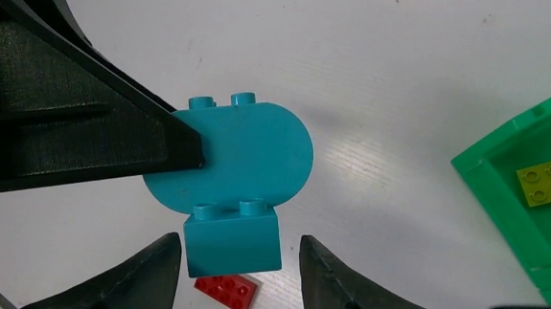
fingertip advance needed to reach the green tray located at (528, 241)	8 centimetres.
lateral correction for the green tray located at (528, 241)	Right.
